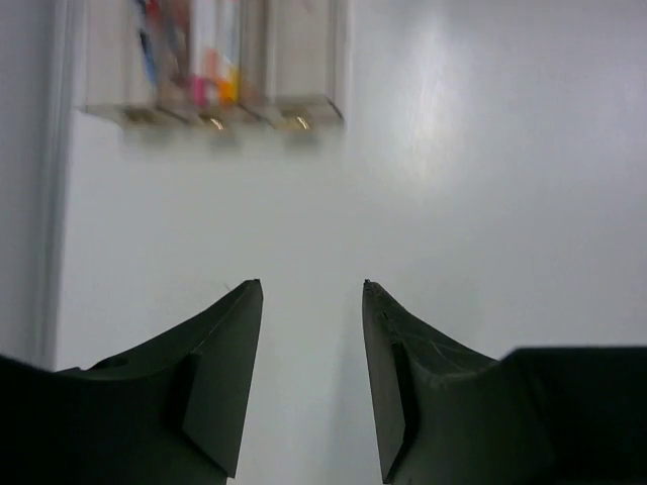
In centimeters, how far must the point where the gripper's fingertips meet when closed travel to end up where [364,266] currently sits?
23.3

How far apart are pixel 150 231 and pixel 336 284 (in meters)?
0.216

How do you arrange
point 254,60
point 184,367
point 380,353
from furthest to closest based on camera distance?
point 254,60, point 380,353, point 184,367

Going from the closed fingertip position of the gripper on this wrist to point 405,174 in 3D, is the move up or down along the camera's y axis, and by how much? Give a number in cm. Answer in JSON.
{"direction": "up", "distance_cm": 8.2}

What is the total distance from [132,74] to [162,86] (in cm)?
4.4

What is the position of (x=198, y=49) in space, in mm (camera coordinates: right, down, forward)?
(-132, -199, 403)

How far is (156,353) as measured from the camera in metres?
0.081

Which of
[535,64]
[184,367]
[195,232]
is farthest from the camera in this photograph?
[195,232]

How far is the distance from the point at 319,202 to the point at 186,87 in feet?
0.612

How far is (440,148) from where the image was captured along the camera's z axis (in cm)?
35.8

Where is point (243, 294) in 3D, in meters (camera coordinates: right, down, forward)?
(-0.027, 0.017, 0.129)

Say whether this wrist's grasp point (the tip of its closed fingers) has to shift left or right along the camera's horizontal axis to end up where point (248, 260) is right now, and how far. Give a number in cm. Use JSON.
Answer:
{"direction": "left", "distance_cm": 7.5}

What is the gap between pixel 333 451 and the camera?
0.392 m

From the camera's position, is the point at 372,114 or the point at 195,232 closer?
the point at 372,114

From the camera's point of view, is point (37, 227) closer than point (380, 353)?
No

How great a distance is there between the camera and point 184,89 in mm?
409

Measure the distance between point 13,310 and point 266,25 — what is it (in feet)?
1.473

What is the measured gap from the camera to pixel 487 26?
1.130ft

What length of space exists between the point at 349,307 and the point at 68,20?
0.480 m

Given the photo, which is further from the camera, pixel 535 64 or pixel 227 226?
pixel 227 226

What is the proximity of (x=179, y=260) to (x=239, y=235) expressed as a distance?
0.076 m

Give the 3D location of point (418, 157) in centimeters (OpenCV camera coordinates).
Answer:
(8.3, -7.9, 36.3)

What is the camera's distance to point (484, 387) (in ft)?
0.139

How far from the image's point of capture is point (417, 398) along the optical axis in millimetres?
66

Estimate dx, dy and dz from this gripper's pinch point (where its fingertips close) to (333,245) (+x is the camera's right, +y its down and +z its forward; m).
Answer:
(0.012, -0.016, 0.236)

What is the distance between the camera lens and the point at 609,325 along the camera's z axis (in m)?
0.329

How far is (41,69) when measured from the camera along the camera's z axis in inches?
18.44
